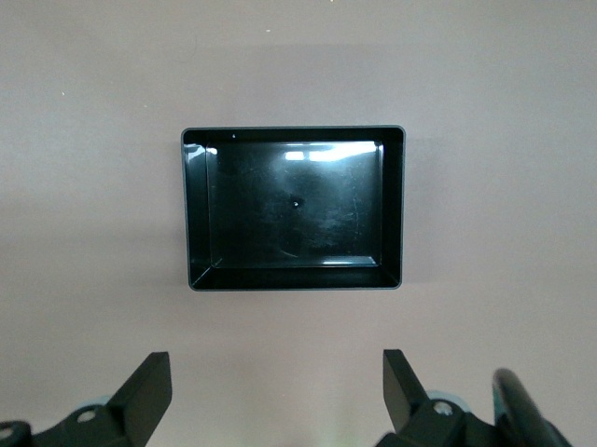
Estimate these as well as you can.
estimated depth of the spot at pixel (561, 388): 66.1 cm
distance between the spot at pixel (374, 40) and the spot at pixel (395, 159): 20.6 cm
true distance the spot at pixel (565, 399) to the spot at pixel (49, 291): 97.1 cm
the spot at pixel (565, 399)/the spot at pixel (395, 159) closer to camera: the spot at pixel (395, 159)
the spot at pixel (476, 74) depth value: 59.3 cm
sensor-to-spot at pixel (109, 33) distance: 59.5 cm
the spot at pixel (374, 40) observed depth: 59.0 cm
